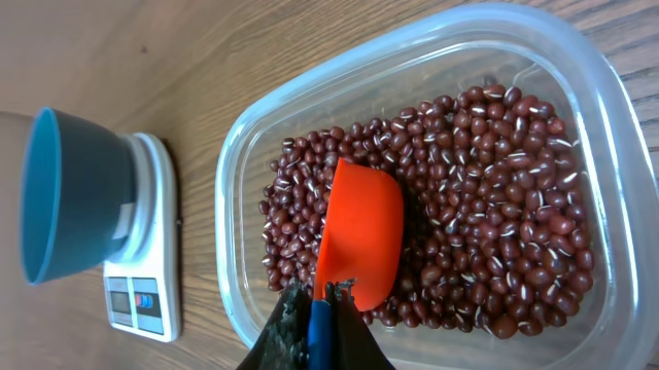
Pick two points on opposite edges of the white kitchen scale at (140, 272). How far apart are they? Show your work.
Real span ~ 21.1 cm
Edge pixels: (137, 134), (143, 335)
Span in pixels = sqrt((143 - 137)**2 + (335 - 134)**2) = 201 px
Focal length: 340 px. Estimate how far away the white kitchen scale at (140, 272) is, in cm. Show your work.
Depth = focal length * real span / span in pixels = 340 * 21.1 / 201 = 35.7 cm
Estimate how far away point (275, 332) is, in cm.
6.6
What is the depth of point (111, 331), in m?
0.441
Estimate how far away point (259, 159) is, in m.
0.172
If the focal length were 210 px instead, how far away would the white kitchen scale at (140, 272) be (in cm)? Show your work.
Depth = focal length * real span / span in pixels = 210 * 21.1 / 201 = 22.0 cm
